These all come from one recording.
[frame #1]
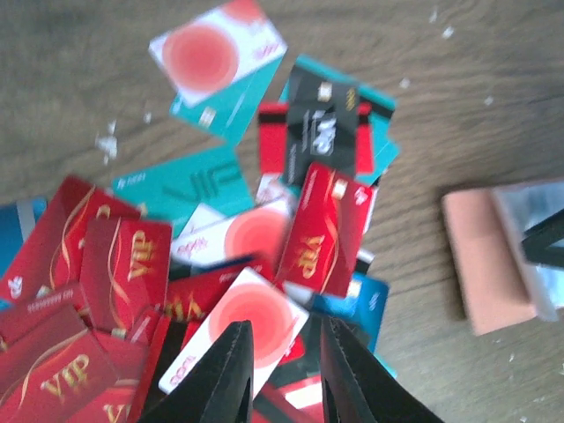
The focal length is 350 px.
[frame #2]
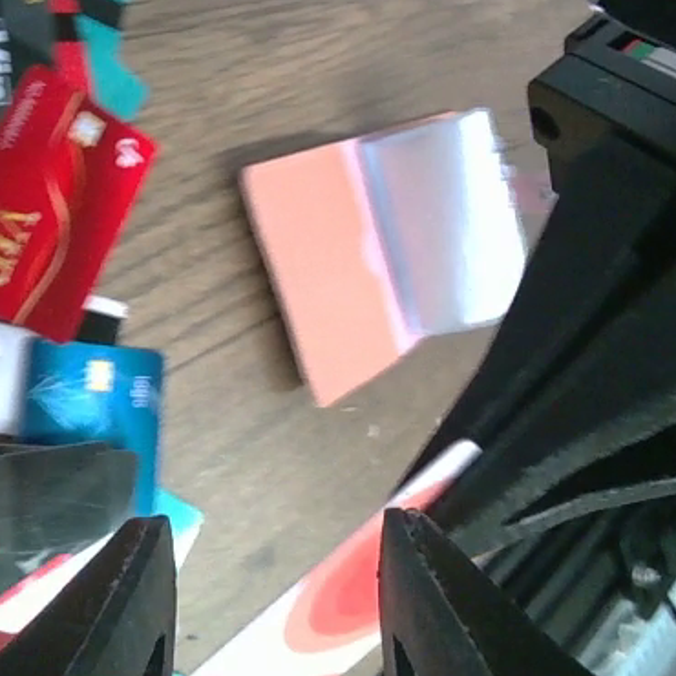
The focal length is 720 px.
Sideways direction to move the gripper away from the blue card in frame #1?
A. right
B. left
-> A.
